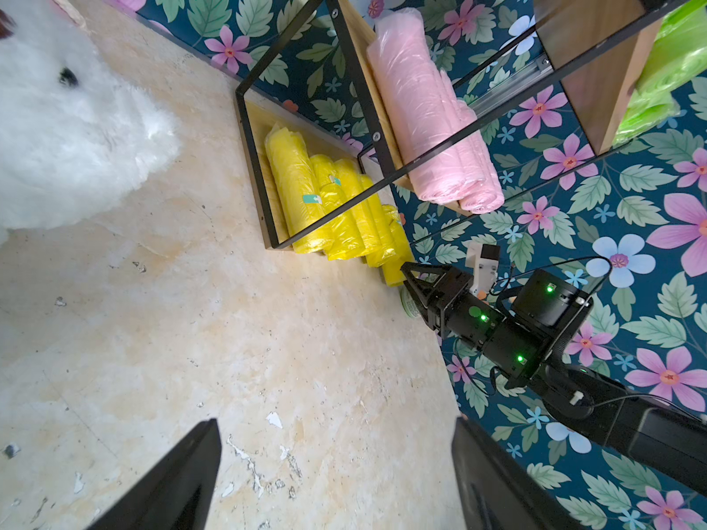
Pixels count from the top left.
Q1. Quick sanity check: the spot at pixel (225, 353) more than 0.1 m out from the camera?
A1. yes

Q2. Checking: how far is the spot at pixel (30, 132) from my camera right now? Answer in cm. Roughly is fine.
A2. Maybe 14 cm.

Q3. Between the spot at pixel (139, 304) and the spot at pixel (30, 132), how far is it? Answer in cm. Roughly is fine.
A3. Straight line: 13 cm.

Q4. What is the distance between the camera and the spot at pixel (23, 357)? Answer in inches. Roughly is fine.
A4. About 7 in from the camera.

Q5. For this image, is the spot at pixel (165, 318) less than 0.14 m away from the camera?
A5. no

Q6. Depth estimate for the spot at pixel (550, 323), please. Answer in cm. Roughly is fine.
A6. It's roughly 33 cm from the lens.

